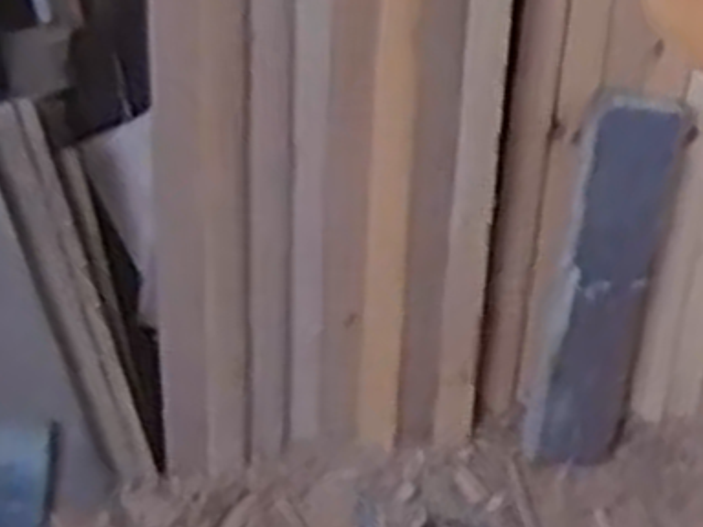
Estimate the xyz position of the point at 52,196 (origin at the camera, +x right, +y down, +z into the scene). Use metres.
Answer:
(-0.258, -0.058, 1.286)

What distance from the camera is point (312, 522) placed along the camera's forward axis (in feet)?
4.361

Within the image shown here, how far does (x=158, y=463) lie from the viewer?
51.93 inches

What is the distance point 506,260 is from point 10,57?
496 millimetres

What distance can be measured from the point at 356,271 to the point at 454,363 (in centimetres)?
12.8

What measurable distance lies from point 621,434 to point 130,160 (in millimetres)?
528

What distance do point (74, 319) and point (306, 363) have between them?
0.212 meters

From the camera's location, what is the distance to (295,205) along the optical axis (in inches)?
51.30

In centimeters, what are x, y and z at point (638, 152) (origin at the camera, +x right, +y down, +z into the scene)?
(24.8, -9.6, 125.2)

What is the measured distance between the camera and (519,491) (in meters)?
1.352

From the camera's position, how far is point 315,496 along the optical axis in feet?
4.411

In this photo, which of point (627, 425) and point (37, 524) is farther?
point (627, 425)

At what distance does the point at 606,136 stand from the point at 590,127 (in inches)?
1.67

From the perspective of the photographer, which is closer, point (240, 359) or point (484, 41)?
point (484, 41)

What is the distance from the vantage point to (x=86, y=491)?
1286 mm

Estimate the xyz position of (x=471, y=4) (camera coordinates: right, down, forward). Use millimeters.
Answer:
(99, -213, 1198)

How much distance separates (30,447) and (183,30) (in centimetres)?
37.5

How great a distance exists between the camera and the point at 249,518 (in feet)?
4.342

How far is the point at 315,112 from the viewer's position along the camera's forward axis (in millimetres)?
1250

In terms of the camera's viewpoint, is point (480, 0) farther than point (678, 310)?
No

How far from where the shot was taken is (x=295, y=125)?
1259 millimetres
